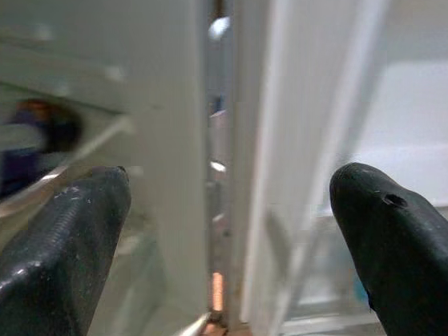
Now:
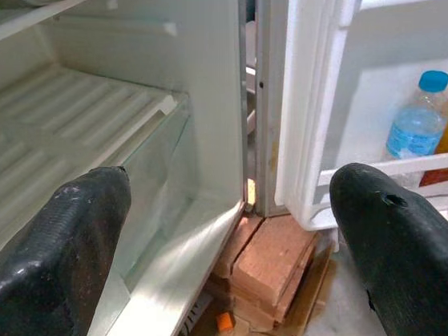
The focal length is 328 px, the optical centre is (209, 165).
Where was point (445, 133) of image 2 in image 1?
hidden
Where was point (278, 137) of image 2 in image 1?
[242, 276]
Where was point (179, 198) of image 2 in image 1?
[141, 313]
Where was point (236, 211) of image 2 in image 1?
[201, 323]
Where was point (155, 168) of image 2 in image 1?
[113, 305]
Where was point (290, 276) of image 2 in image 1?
out of view
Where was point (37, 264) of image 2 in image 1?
on the gripper
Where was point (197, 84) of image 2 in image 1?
[162, 219]
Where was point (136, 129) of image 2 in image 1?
hidden
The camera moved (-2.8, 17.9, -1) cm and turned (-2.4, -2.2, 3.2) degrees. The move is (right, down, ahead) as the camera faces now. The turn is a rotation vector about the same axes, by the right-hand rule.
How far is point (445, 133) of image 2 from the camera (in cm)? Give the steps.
Match in image 1: hidden, so can't triangulate
Depth ≈ 45.7 cm
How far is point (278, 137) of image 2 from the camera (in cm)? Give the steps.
Match in image 1: (242, 276)
Lens distortion: small
Without the rotation = (242, 276) rotated by (2.4, 2.2, -3.2) degrees = (260, 259)
Parallax in y = 259 − 137 = 122 px
Pixels from centre = 259 − 165 = 94 px
Depth = (focal length × move down − pixels from centre × move ahead) / parallax = (328 × 17.9 − 94 × (-1)) / 122 = (5871.2 − (-94)) / 122 = 5965.2 / 122 = 48.9 cm
